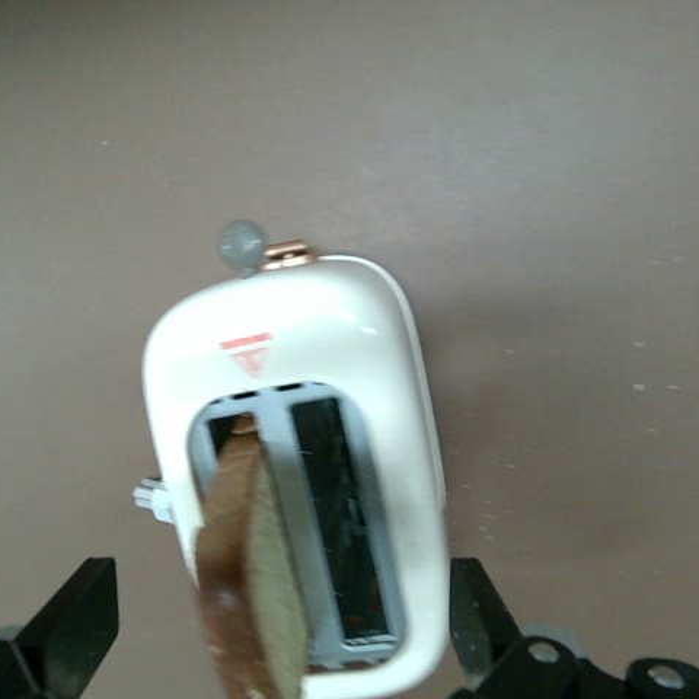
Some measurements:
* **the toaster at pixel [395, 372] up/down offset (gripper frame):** Up 4.7cm.
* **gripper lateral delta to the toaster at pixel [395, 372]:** Right 4.4cm.
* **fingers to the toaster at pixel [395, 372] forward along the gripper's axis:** 9.5cm.
